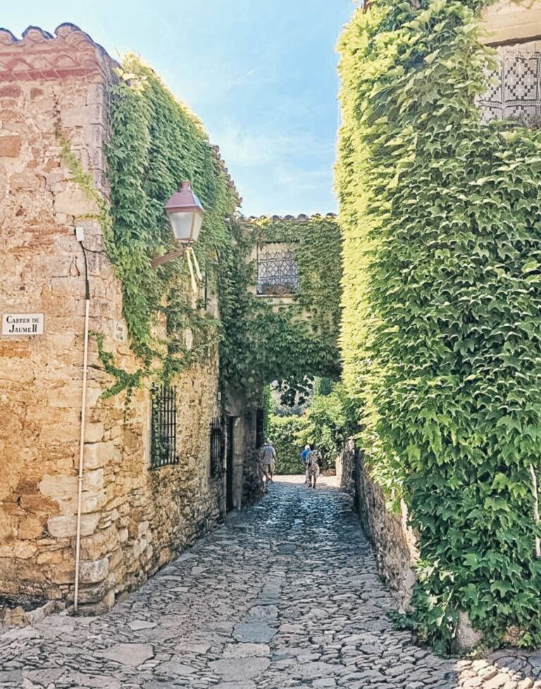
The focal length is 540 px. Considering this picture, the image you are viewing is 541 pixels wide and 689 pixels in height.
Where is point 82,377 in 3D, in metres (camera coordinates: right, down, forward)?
(-1.66, 0.29, 4.78)

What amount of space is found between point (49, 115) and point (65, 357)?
227cm

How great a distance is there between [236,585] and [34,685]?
112 inches

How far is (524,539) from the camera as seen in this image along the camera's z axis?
12.4 feet

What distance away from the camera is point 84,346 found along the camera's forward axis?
480 cm

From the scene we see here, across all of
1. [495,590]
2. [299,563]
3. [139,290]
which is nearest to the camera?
[495,590]

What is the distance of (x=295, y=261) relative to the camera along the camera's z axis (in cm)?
965

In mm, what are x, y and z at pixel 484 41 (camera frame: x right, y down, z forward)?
(1819, -2580, 4621)

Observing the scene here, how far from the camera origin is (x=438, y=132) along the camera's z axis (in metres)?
4.19

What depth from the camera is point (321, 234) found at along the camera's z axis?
376 inches

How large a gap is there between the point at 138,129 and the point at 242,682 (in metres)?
4.81

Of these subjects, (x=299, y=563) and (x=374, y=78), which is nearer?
(x=374, y=78)

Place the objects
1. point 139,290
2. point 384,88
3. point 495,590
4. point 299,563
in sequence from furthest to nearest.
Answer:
point 299,563
point 139,290
point 384,88
point 495,590

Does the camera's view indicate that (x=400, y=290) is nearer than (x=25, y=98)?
Yes

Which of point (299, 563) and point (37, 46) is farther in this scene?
point (299, 563)

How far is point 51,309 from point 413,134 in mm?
3410

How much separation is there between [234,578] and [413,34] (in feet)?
18.8

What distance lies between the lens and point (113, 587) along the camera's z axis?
4988mm

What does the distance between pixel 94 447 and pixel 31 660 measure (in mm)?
1630

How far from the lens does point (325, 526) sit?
376 inches

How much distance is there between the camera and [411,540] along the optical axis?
15.0 feet

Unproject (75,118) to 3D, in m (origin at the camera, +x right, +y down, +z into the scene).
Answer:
(-1.80, -2.08, 5.00)

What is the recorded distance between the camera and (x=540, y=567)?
3740 mm
